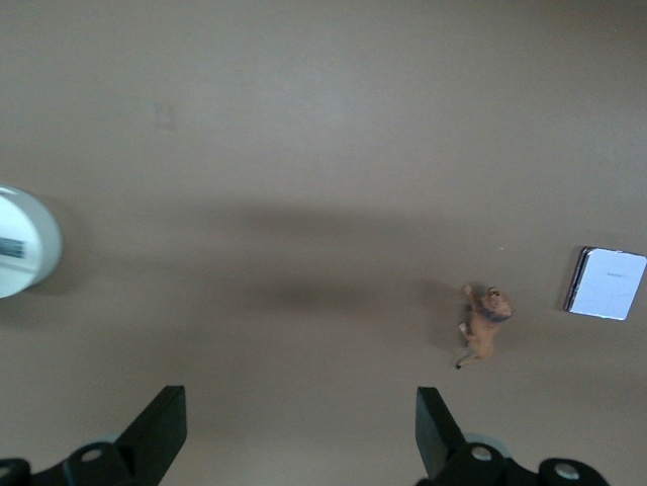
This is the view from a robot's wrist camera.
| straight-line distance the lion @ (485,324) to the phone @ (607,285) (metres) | 0.175 |
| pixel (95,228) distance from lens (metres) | 0.435 |
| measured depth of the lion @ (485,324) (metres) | 0.442 |
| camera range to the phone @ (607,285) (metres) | 0.479 |
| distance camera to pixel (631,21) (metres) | 0.421 |
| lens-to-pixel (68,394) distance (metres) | 0.480 |
